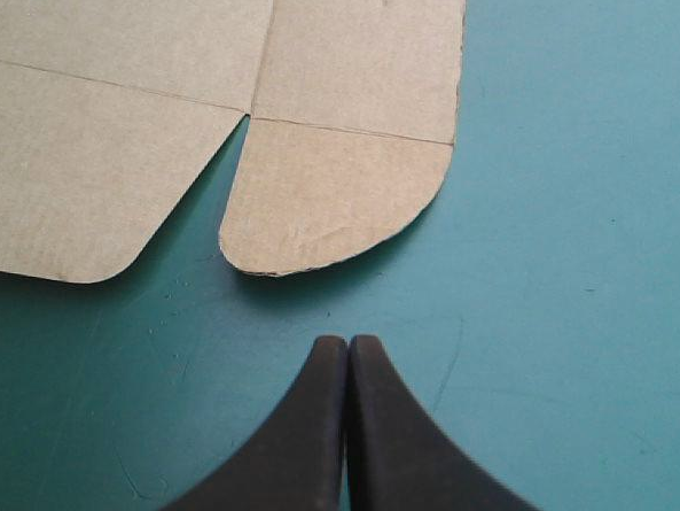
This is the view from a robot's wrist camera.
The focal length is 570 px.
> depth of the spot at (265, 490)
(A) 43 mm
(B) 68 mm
(B) 68 mm
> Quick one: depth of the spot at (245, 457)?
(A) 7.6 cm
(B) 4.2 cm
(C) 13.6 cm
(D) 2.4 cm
(A) 7.6 cm
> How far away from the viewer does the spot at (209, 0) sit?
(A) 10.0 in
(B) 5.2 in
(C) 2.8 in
(A) 10.0 in
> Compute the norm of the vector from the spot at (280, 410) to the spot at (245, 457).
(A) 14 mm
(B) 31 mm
(A) 14 mm
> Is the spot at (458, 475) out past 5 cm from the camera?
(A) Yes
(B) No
(A) Yes
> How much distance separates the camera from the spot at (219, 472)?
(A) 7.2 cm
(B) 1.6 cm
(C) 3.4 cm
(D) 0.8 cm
(A) 7.2 cm
